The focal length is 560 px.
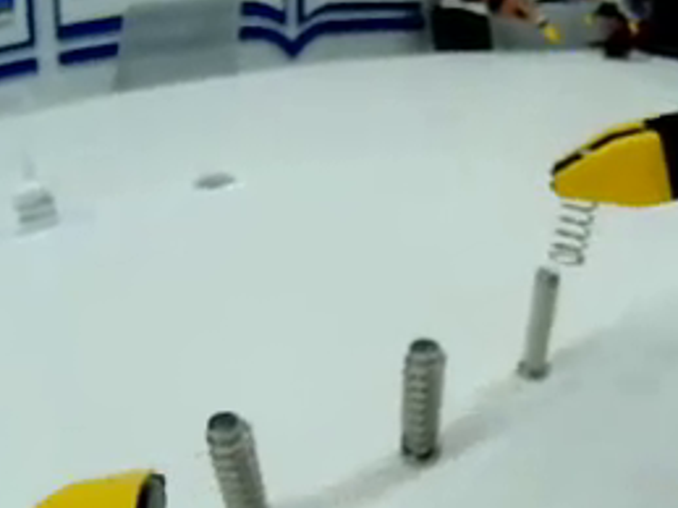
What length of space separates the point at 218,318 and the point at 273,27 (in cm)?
213.1

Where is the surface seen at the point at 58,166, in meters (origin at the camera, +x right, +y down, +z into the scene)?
(-0.331, -0.095, 0.586)

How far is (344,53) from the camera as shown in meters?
2.41

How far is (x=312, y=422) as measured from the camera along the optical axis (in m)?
0.24

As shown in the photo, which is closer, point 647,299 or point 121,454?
point 121,454

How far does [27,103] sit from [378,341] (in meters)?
2.06

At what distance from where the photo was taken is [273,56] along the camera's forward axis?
2.25m

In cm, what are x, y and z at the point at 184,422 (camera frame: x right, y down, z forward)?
(-7.4, 7.9, 24.5)

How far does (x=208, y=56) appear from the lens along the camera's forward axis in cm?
163.7

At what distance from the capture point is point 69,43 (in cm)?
181.5

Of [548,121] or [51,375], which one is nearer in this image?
[51,375]

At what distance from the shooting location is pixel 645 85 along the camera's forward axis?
100.5cm

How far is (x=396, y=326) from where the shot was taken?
0.31 metres

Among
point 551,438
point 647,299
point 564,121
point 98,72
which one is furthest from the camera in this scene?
point 98,72

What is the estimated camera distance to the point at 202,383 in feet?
0.89

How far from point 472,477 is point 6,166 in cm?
63.6

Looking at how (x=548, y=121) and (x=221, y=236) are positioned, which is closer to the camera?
(x=221, y=236)

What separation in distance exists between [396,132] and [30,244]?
1.421 feet

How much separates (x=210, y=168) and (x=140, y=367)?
0.31 metres

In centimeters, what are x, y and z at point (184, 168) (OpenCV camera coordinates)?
(-16.1, -8.5, 55.4)

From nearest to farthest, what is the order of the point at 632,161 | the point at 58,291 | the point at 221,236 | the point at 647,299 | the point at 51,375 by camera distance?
1. the point at 632,161
2. the point at 51,375
3. the point at 647,299
4. the point at 58,291
5. the point at 221,236

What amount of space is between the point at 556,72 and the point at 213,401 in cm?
109.8

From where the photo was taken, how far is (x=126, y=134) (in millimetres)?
685
